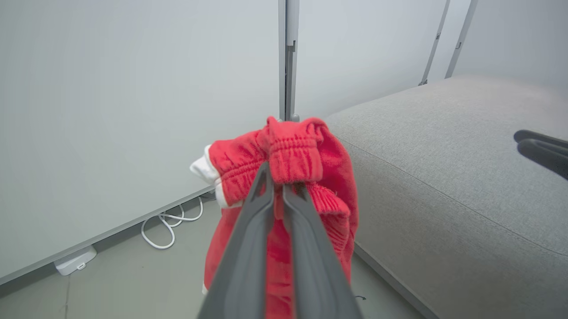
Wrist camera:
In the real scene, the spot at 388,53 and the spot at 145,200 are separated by 46.0 inches, point to point.
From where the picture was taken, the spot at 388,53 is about 40.5 inches away.
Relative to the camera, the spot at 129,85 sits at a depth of 19.0 inches.
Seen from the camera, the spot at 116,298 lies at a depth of 20.3 inches.
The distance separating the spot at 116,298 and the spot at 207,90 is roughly 23.0 inches.
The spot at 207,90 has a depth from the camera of 23.6 inches.
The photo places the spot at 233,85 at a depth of 25.2 inches.
